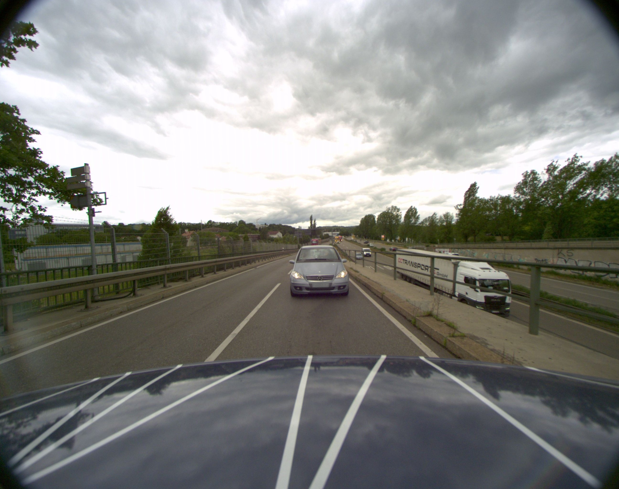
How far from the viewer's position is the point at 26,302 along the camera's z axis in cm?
399

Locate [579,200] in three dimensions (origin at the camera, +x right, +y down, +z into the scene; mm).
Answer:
(49916, -8668, 40396)

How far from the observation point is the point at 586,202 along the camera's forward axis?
1545 inches

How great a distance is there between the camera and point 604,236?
33804 millimetres

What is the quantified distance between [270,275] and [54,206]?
8834 millimetres

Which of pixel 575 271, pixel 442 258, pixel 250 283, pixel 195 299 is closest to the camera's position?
pixel 195 299

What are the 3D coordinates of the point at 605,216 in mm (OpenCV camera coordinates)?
(43922, -4484, 32327)

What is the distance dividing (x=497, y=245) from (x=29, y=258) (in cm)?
6531

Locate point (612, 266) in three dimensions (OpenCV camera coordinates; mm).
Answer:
(34684, 2238, 24999)

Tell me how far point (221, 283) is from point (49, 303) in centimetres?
611

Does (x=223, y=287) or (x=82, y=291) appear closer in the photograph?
(x=82, y=291)

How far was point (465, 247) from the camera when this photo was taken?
5002 cm

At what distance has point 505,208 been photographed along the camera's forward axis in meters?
46.6

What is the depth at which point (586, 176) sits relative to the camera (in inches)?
1528

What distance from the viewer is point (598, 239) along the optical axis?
33.8 metres

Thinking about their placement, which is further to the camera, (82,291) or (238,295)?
(238,295)

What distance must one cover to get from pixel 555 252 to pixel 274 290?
4279cm

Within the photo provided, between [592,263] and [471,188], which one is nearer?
[592,263]

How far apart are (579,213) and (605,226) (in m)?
9.73

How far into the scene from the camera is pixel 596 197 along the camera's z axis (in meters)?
40.6

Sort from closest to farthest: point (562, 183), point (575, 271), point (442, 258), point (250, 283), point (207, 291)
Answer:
point (207, 291), point (250, 283), point (442, 258), point (575, 271), point (562, 183)

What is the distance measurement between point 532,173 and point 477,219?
1336 centimetres

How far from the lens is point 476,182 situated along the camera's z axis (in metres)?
67.9
